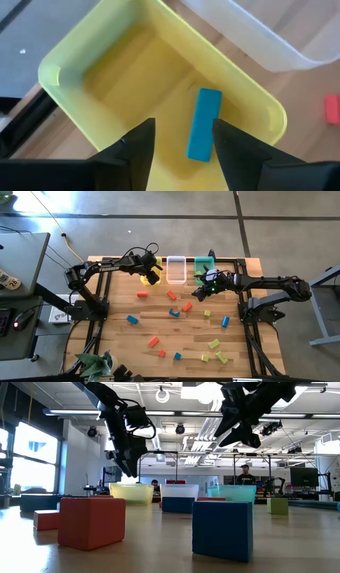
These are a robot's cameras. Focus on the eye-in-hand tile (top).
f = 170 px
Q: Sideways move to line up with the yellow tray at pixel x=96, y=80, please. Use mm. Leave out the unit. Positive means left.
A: 103
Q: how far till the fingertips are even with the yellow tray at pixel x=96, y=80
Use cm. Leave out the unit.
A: 10.9
